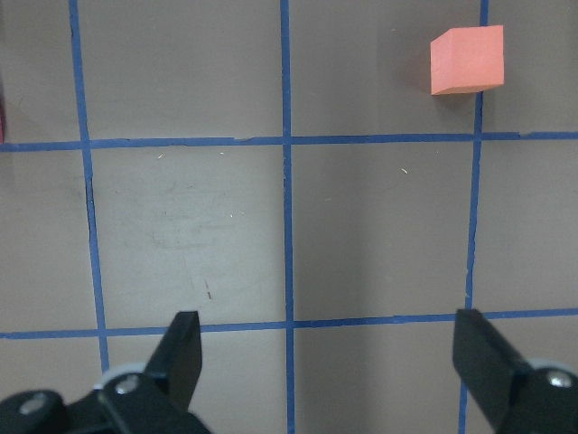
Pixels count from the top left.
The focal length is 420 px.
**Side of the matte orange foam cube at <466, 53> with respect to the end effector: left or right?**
right

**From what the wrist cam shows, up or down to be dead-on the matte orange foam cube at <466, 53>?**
up

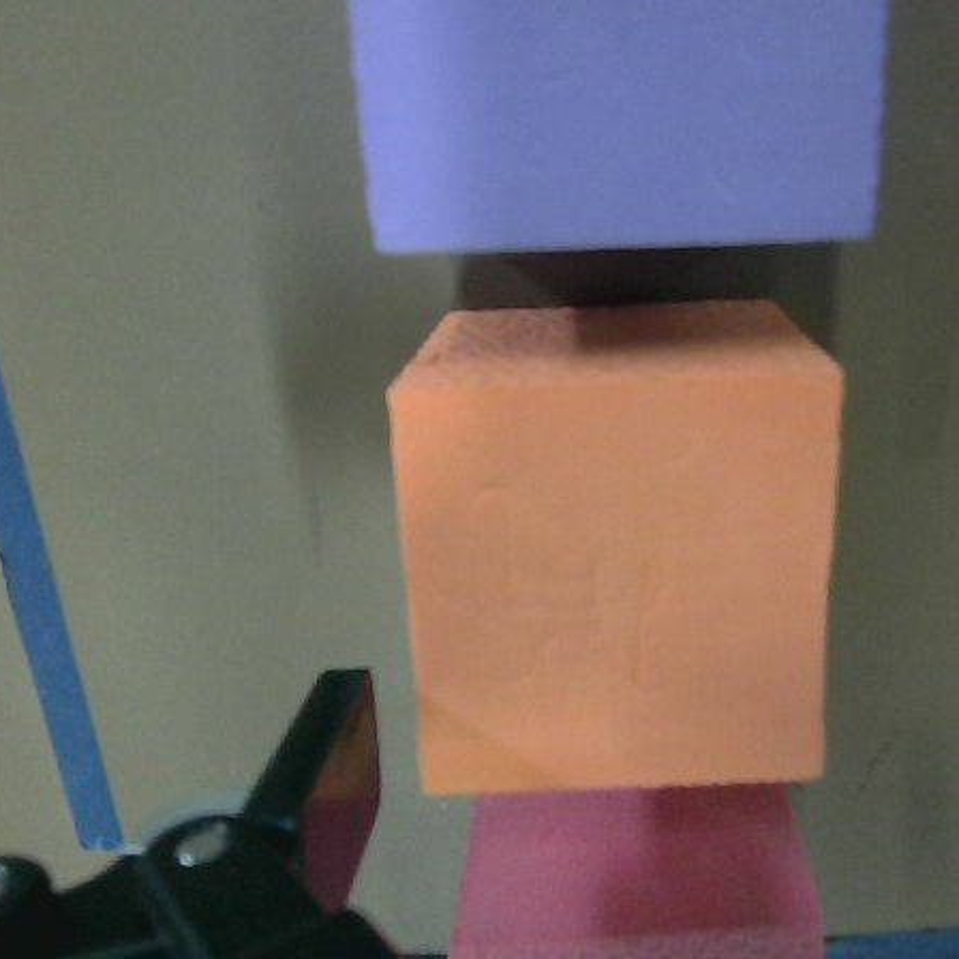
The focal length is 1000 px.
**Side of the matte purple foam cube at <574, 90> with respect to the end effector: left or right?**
left

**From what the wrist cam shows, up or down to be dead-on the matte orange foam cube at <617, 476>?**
up

